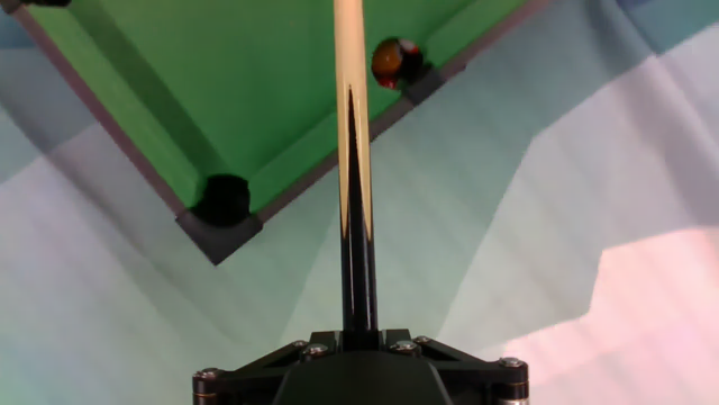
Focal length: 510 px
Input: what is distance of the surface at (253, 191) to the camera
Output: Roughly 31.4cm
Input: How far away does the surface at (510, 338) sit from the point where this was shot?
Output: Roughly 40.5cm
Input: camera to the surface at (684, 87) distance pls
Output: Roughly 39.8cm
